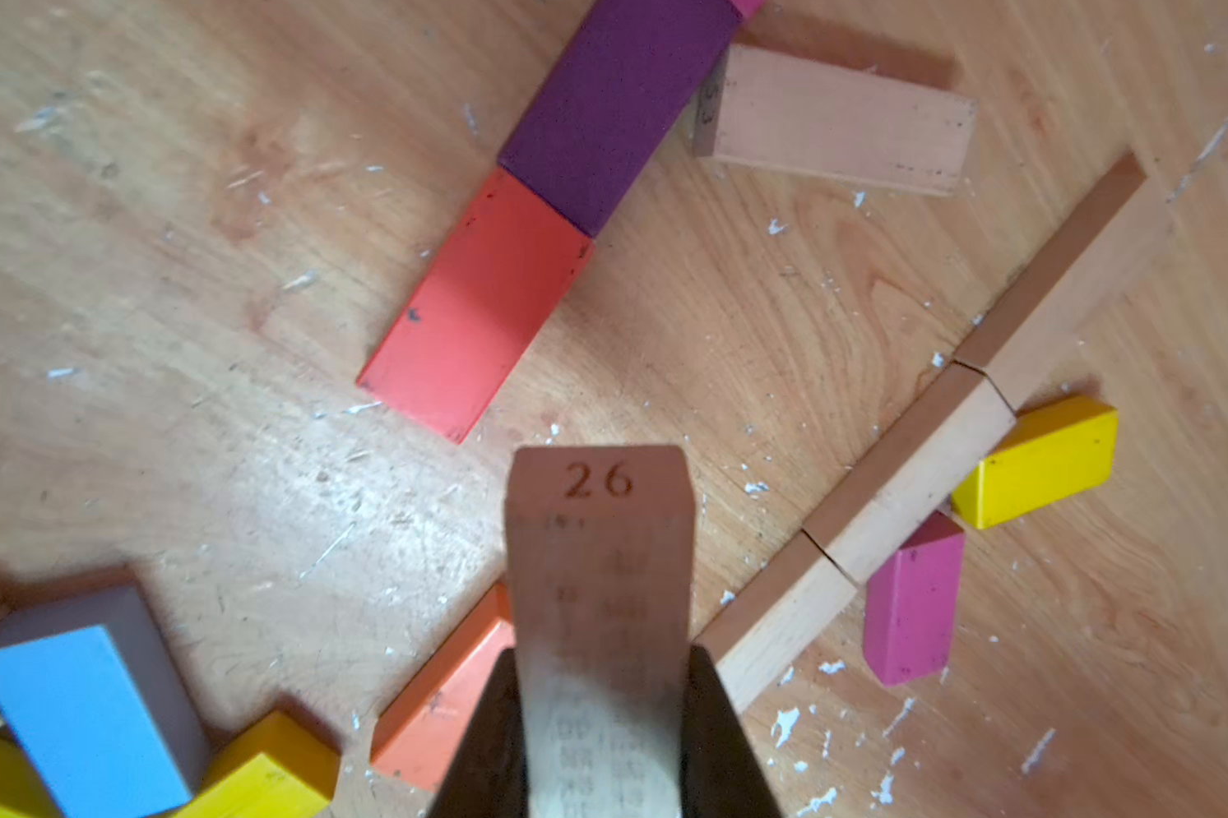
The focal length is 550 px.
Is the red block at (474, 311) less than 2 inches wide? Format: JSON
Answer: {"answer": true}
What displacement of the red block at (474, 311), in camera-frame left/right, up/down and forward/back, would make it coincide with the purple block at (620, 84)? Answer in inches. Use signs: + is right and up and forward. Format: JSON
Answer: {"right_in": 1.4, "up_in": 1.9, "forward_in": -0.3}
